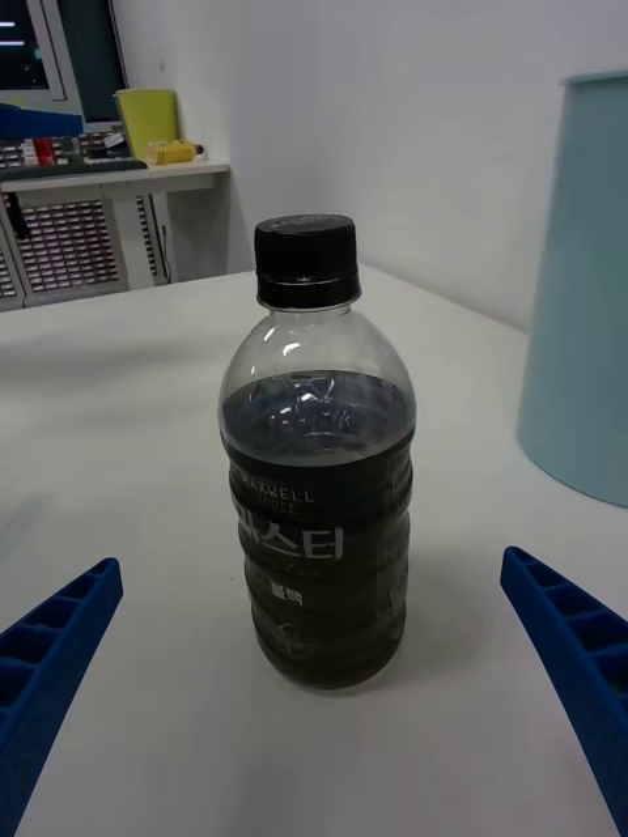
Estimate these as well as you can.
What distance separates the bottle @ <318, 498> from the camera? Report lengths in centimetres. 16.1 centimetres
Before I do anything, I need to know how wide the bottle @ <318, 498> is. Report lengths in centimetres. 6.1 centimetres
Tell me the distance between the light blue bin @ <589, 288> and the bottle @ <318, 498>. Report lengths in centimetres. 20.8 centimetres
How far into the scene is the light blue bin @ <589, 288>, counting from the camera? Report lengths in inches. 10.7 inches
